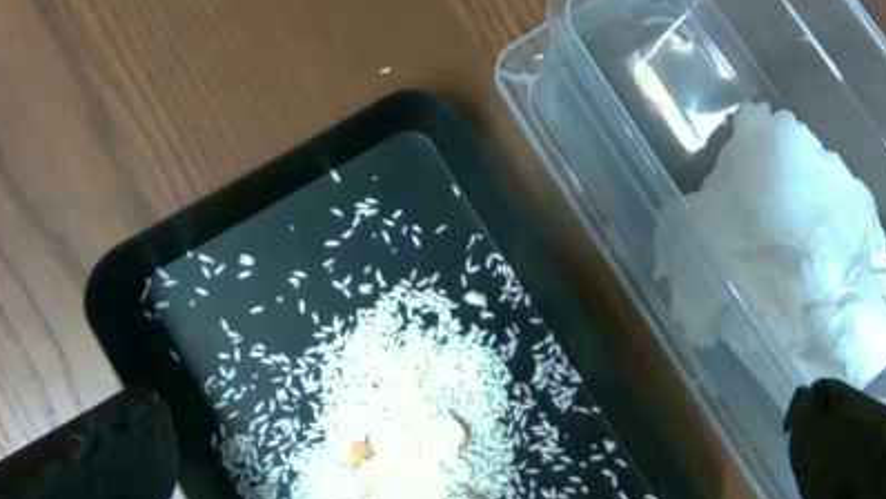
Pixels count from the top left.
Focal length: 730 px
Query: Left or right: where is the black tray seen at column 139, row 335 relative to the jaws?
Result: left
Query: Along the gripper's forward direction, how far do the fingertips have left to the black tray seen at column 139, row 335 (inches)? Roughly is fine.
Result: approx. 8 in
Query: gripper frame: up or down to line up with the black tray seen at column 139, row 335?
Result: down
